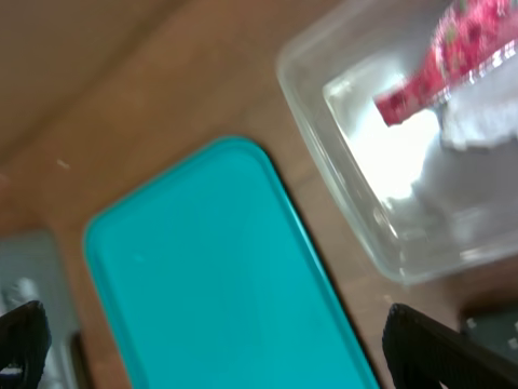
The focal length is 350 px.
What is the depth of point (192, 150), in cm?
42.5
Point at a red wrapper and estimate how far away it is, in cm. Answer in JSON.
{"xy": [485, 30], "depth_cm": 25.2}
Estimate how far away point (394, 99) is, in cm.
30.3
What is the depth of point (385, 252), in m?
0.32
